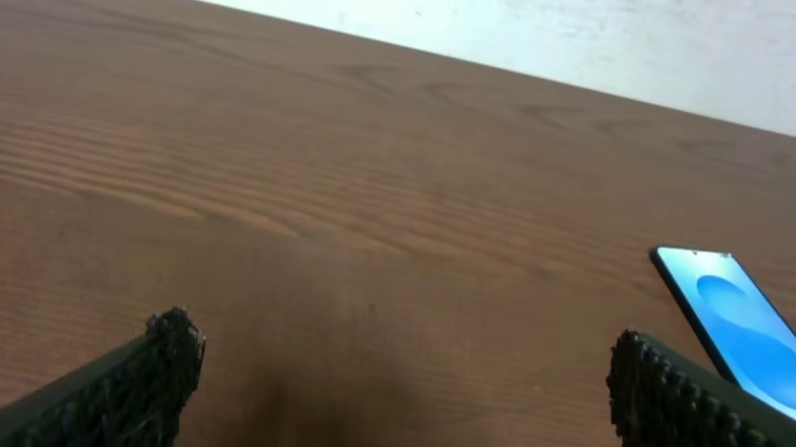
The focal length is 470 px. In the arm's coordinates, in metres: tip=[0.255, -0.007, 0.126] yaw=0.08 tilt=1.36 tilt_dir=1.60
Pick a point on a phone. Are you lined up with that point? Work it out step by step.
Phone: pixel (762, 358)
Where the gripper would land if it went straight down: below the picture
Gap right in the picture ≈ 0.268 m
Gap up in the picture ≈ 0.112 m
Picture right, in the arm's axes = (cos(yaw), sin(yaw)) = (cos(0.08), sin(0.08)) = (0.997, 0.080)
Picture up, in the arm's axes = (-sin(yaw), cos(yaw)) = (-0.080, 0.997)
Move = gap right · picture right + gap up · picture up = 0.268 · (0.997, 0.080) + 0.112 · (-0.080, 0.997) = (0.258, 0.133) m
New position = tip + move = (0.255, -0.007) + (0.258, 0.133) = (0.513, 0.126) m
Distance to move = √(0.258² + 0.133²) = 0.290 m
Lined up (within 0.02 m)? 0.290 ≥ 0.02, so no
